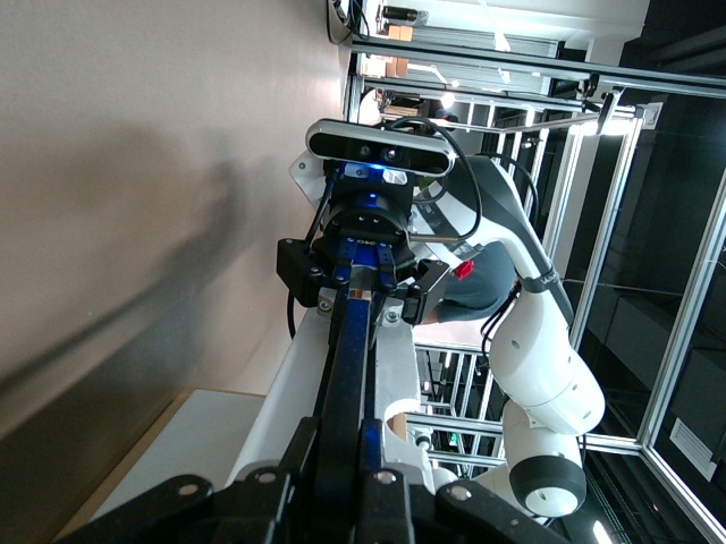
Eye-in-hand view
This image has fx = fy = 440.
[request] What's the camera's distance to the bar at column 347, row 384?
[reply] Roughly 0.162 metres
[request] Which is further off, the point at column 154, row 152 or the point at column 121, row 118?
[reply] The point at column 154, row 152
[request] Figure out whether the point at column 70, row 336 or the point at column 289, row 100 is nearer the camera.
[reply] The point at column 70, row 336
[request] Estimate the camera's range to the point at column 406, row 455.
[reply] Roughly 0.177 metres
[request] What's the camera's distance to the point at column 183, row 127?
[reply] Roughly 0.347 metres
